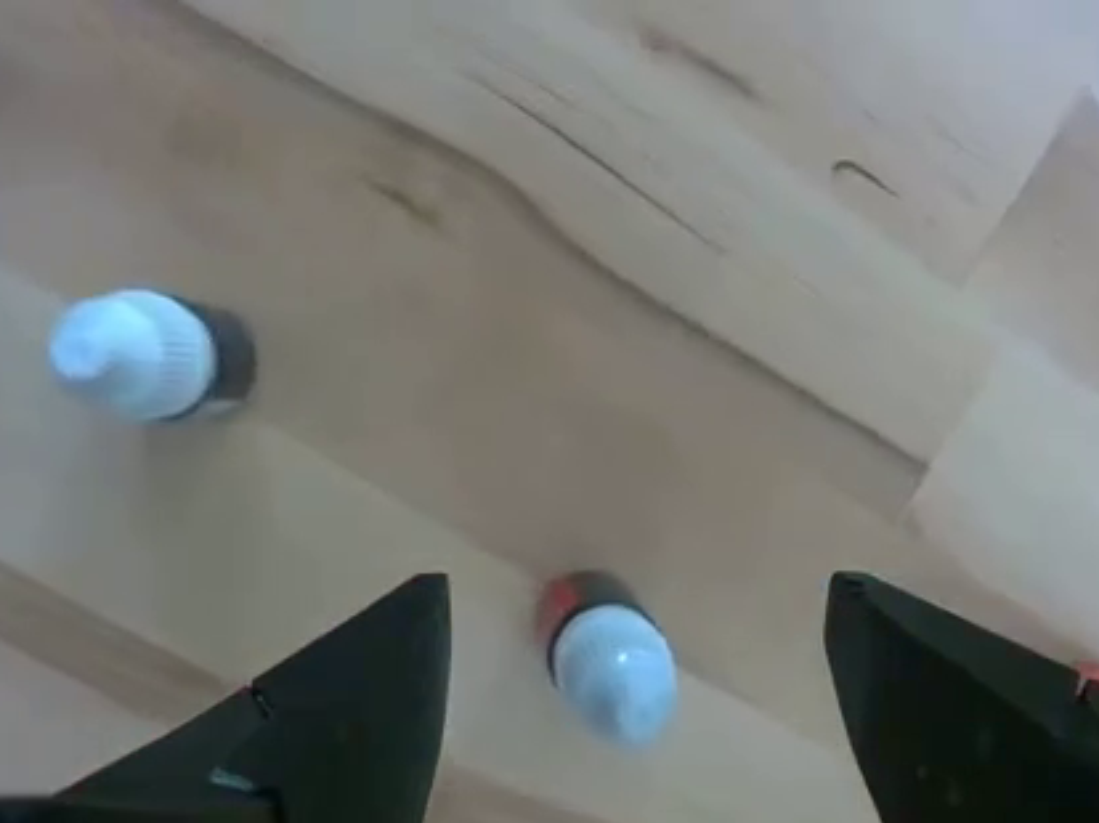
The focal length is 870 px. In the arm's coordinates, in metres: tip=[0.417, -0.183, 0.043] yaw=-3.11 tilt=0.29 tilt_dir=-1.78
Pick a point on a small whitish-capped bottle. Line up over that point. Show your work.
Small whitish-capped bottle: at (609, 665)
Spot straight below the gripper: (614, 553)
Error right in the image ~ -0.005 m
Error up in the image ~ -0.009 m
Image right, in the arm's axes = (cos(yaw), sin(yaw)) = (cos(-3.11), sin(-3.11)) = (-1.000, -0.032)
Image up, in the arm's axes = (-sin(yaw), cos(yaw)) = (0.032, -1.000)
Move = error right * image right + error up * image up = -0.005 * (-1.000, -0.032) + (-0.009) * (0.032, -1.000) = (0.005, 0.009) m
Goal = tip + move = (0.417, -0.183) + (0.005, 0.009) = (0.422, -0.174) m
Length of the move = sqrt(0.005**2 + 0.009**2) = 0.010 m
Lined up already (within 0.02 m)? 0.010 < 0.02, so yes
